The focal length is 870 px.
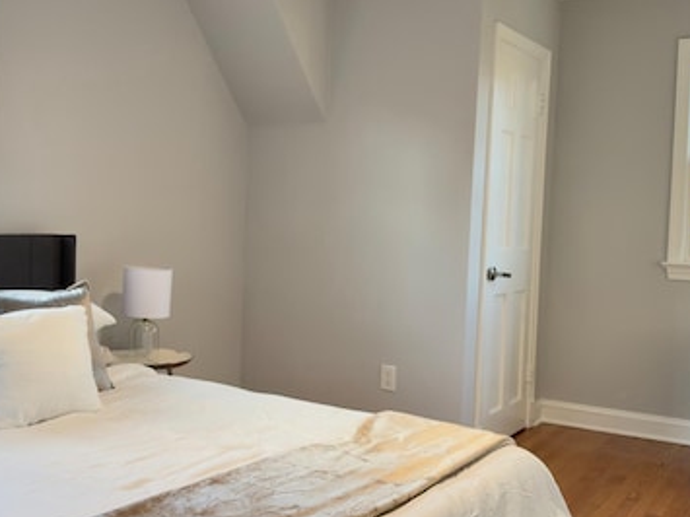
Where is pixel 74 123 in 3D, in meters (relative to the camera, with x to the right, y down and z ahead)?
(-1.17, -0.58, 3.69)

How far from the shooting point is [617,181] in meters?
5.11

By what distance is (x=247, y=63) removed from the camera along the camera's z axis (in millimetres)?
4462

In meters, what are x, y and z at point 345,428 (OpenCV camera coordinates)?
(0.00, 0.52, 2.65)

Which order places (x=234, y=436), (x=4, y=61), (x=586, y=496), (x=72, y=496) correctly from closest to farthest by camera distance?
(x=72, y=496) → (x=234, y=436) → (x=4, y=61) → (x=586, y=496)

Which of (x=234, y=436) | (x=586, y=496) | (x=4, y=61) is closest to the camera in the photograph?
(x=234, y=436)

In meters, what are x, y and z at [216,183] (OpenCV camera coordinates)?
(-0.69, -0.40, 4.61)

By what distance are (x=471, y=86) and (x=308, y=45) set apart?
2.77ft

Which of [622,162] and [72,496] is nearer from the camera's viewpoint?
[72,496]

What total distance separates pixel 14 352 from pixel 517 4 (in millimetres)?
3199

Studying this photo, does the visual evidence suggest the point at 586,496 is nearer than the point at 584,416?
Yes

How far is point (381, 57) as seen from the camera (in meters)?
4.44

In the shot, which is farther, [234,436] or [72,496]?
[234,436]

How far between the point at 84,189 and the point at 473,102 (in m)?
1.86

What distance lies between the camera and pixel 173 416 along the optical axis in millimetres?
2667

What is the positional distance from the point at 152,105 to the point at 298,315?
138 centimetres

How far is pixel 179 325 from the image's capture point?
14.5 ft

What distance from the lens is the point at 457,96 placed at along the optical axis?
13.9 feet

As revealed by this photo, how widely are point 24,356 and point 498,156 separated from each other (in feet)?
9.03

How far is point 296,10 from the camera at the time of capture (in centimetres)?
425

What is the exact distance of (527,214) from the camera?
16.2 ft

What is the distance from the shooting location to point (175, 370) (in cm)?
441

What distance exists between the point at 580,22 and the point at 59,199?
3.20 m
